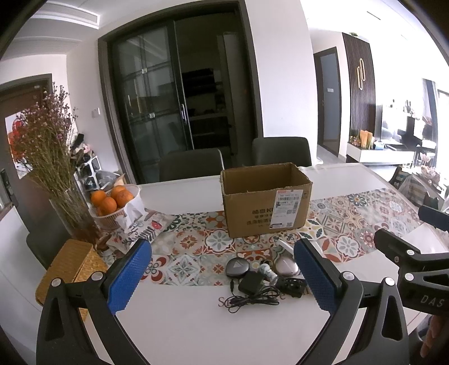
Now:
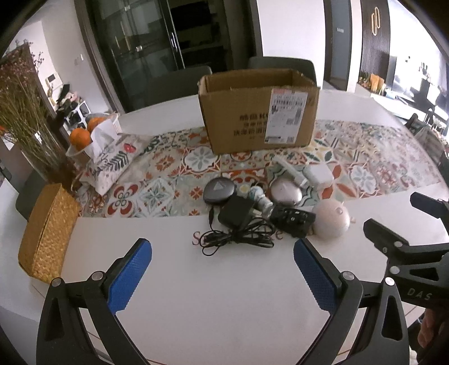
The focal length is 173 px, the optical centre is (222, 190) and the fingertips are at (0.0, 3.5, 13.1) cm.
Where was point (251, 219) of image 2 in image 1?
[262, 287]
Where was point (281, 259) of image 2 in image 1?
[285, 313]
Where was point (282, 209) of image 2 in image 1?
[284, 279]
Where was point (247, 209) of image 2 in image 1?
[259, 280]
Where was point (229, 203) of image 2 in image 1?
[245, 277]
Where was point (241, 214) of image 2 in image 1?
[255, 284]
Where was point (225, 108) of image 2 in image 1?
[241, 206]
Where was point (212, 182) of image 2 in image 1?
[231, 261]
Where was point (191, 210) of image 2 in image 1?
[215, 281]
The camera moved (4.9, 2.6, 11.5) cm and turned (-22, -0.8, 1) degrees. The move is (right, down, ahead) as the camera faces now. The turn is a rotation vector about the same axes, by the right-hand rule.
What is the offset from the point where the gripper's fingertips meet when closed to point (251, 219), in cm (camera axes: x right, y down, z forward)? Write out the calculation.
Match in image 1: (262, 287)
Lens distortion: too large to triangulate
Depth by eye: about 26.5 cm
Right of the camera = (x - centre x) * depth / focal length = (251 - 222) * 26.5 / 173 = 4.4 cm
Down from the camera = (y - centre y) * depth / focal length = (219 - 190) * 26.5 / 173 = 4.4 cm
From the fingertips = (right, down, depth) - fingertips = (4.4, 4.4, 26.5) - (0.0, 3.5, 13.1) = (4.4, 0.9, 13.4) cm
Between the fingers? no
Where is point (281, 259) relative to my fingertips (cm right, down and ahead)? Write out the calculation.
Match in image 1: (285, 313)
Lens distortion: too large to triangulate
Depth by eye: about 23.6 cm
Right of the camera: about 8.9 cm
Down from the camera: about 10.3 cm
From the fingertips = (right, down, depth) - fingertips = (8.9, 10.3, 23.6) - (0.0, 3.5, 13.1) = (8.9, 6.8, 10.5) cm
Between the fingers? no
